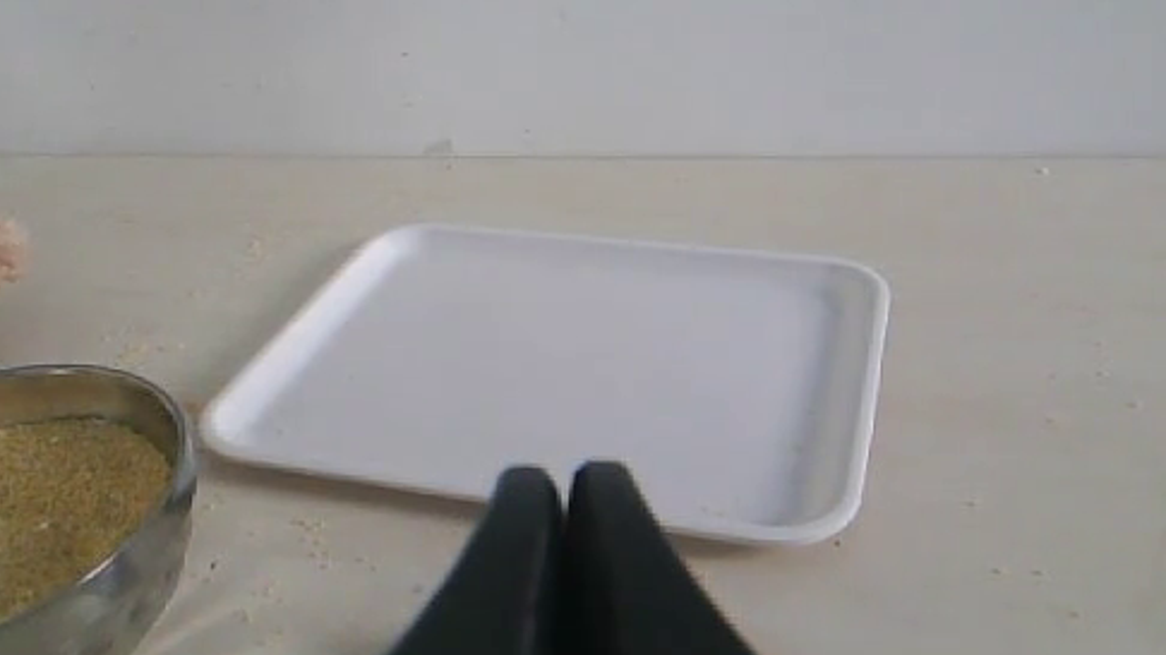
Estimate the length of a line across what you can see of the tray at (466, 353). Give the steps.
Real size ≈ 26.2 cm
Opposite edges: (275, 335), (875, 411)
Size in the image = sqrt((875 - 275)^2 + (411 - 335)^2) = 605 px
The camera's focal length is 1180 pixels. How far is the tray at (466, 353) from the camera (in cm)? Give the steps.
Distance = focal length * real size / size in the image = 1180 * 26.2 / 605 = 51.1 cm
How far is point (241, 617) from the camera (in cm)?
39.8
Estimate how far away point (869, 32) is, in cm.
64.4
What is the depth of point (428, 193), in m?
0.680
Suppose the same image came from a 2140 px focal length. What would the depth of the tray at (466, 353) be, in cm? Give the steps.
Distance = focal length * real size / size in the image = 2140 * 26.2 / 605 = 92.7 cm
